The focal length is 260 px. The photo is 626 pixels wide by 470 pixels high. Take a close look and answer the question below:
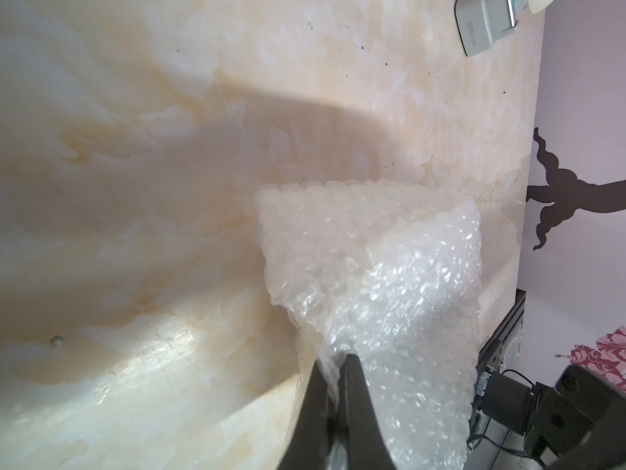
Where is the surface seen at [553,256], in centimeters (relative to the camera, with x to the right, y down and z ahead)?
(52.9, 4.5, 53.9)

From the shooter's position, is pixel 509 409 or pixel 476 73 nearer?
pixel 476 73

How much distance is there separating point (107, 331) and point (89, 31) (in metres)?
0.094

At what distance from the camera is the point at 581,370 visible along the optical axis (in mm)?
141

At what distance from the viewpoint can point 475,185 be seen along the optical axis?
0.321 m

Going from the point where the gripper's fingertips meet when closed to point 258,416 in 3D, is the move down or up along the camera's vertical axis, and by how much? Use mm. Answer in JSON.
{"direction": "down", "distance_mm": 46}

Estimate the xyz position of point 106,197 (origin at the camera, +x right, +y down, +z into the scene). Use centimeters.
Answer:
(-7.1, -1.2, 9.6)

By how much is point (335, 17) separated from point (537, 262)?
2.211 ft

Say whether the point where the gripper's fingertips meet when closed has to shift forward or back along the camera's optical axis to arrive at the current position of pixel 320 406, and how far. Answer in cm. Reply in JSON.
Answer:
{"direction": "back", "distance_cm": 2.6}

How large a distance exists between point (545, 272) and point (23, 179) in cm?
77.9

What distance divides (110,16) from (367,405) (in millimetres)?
138

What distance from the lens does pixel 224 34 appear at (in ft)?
0.367

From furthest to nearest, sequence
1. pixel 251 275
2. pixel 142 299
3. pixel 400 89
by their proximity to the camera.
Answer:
pixel 400 89
pixel 251 275
pixel 142 299

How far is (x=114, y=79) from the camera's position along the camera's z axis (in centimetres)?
9.2

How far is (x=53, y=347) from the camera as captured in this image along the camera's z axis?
0.093 meters

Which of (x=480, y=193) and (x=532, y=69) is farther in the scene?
(x=532, y=69)

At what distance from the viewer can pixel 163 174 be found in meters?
0.105

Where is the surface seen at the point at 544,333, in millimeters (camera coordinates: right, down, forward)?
(546, 218, 583)

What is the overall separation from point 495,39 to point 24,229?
1.147 feet

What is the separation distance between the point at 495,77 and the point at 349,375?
1.311 feet

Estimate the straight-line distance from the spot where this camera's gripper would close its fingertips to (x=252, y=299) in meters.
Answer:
0.058

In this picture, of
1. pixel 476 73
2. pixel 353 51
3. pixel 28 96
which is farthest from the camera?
pixel 476 73

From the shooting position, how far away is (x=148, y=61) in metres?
0.097

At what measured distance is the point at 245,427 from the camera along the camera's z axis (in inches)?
5.74

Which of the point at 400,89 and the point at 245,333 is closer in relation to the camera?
the point at 245,333

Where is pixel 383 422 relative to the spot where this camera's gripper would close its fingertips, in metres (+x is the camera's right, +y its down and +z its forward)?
(0.022, 0.022, 0.009)

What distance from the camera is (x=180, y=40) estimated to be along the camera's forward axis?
10.2 centimetres
